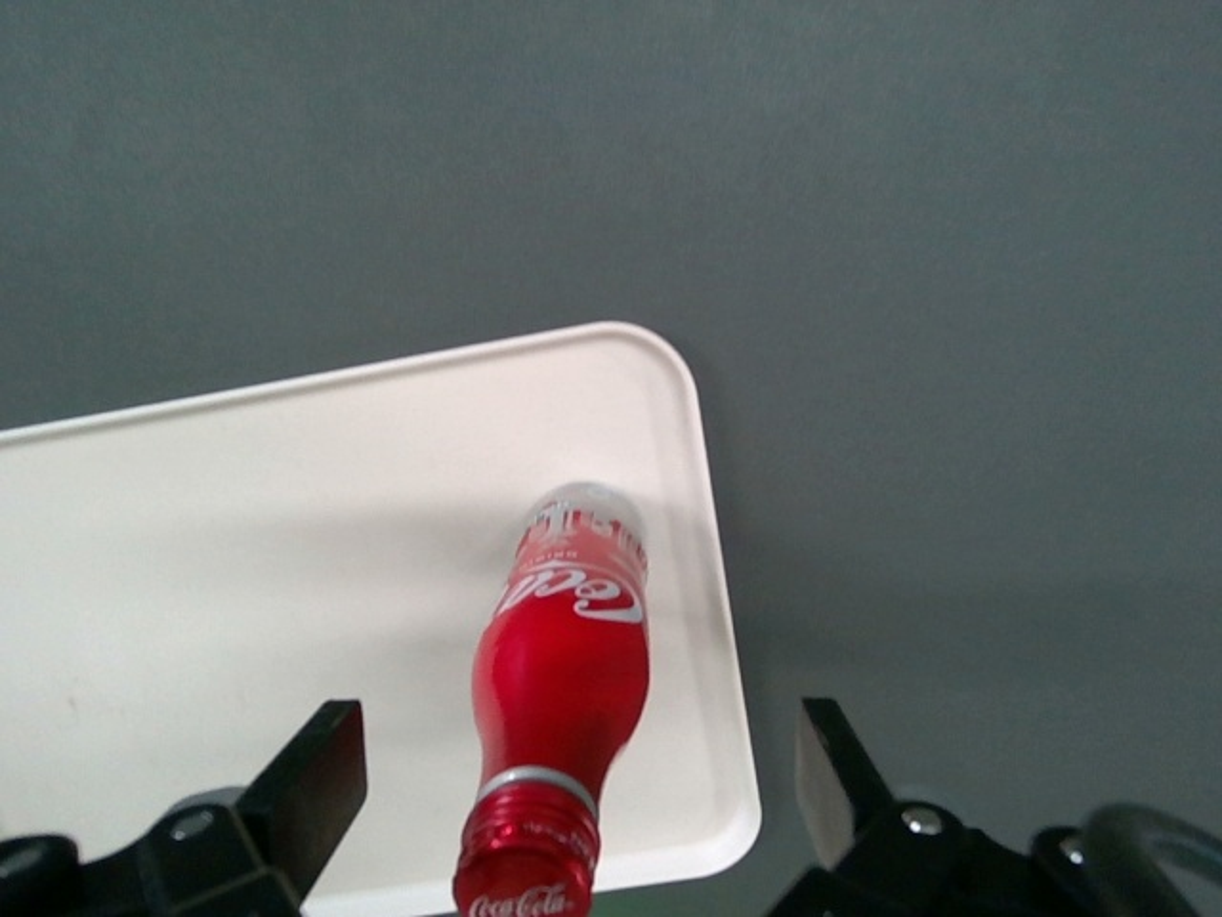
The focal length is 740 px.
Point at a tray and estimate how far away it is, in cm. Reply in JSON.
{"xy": [226, 562], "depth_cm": 31.2}
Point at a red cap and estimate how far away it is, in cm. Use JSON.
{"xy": [527, 858], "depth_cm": 12.9}
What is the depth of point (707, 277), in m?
0.283
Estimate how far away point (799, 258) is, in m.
0.282
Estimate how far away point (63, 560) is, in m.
0.312
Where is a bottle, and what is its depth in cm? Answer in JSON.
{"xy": [562, 654], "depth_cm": 17.9}
